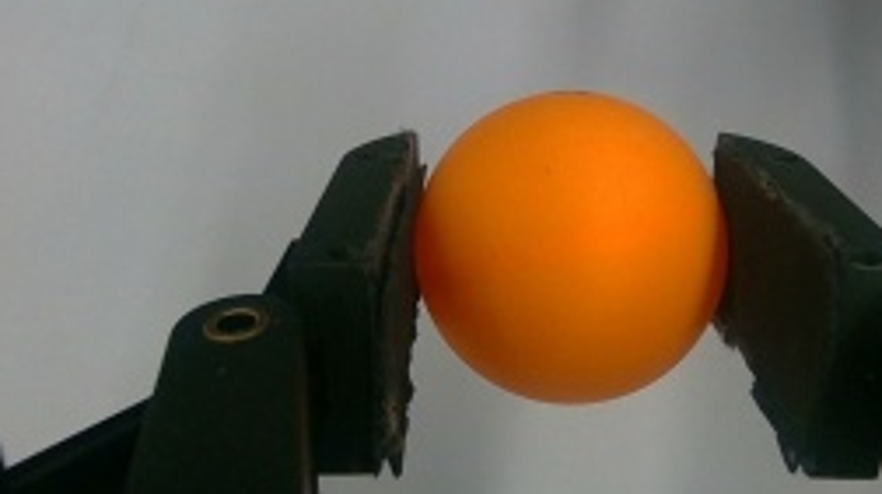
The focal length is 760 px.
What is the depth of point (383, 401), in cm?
7.2
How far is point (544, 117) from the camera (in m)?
0.082
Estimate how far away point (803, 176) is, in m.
0.081
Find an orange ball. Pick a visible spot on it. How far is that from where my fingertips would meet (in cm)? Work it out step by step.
Where the fingertips would meet: at (565, 197), depth ≈ 11.4 cm
Orange ball: at (568, 232), depth ≈ 7.4 cm
Forward = object depth − fingertip depth = 7.4 − 11.4 = -4.0 cm
Right of the fingertips ≈ -0.3 cm
Down from the fingertips ≈ 0.1 cm
Straight-line distance = √(forward² + right² + down²) = √((-4.0)² + (-0.3)² + 0.1²) = 4.0 cm
